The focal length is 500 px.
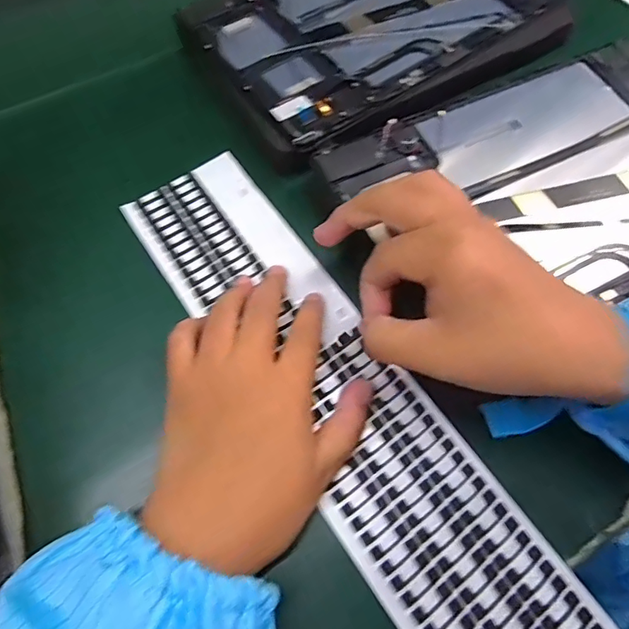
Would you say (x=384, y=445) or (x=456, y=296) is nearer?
(x=456, y=296)

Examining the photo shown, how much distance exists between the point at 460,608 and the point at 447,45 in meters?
0.316

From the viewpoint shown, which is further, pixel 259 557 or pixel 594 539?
pixel 594 539

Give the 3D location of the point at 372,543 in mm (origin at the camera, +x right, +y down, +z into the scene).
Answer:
(25, 100, 234)

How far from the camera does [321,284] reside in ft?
0.910

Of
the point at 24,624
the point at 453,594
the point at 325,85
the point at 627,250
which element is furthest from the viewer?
the point at 325,85

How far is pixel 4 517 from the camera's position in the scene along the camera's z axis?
0.219 metres

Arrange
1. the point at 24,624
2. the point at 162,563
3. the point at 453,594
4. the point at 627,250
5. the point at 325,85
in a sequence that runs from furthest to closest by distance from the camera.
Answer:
the point at 325,85
the point at 627,250
the point at 453,594
the point at 162,563
the point at 24,624

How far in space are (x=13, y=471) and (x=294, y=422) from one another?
13.1cm

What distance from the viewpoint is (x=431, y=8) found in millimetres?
330

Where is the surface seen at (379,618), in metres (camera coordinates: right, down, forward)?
(0.028, 0.127, 0.228)

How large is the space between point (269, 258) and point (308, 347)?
0.217ft

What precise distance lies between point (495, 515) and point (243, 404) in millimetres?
125

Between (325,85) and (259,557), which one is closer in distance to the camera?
(259,557)

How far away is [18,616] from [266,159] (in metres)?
0.242

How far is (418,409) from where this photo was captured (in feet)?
0.839

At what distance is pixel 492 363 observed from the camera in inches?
7.55

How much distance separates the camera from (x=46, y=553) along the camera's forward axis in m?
0.194

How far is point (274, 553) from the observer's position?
205mm

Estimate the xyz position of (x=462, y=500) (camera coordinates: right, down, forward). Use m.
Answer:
(0.068, 0.084, 0.241)

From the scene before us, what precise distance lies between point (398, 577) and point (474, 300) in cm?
12.8

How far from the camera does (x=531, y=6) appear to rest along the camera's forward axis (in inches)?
13.19

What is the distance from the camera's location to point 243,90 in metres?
0.302
